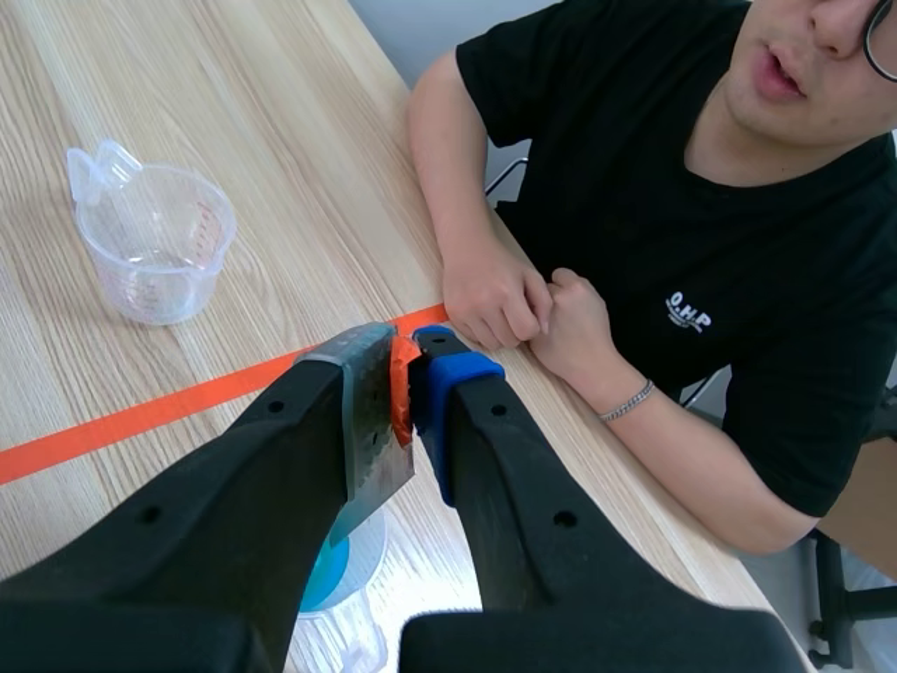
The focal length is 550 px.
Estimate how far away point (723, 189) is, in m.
0.519
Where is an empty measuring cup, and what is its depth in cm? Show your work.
Location: (150, 239)
Edge pixels: (109, 303), (161, 165)
Size in the image = √((161 - 109)² + (303 - 165)²) = 147 px
True size ≈ 10.3 cm
Distance from the camera = focal length · true size / size in the image = 550 · 10.3 / 147 = 38.5 cm
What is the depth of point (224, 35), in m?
0.601
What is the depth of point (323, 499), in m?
0.100
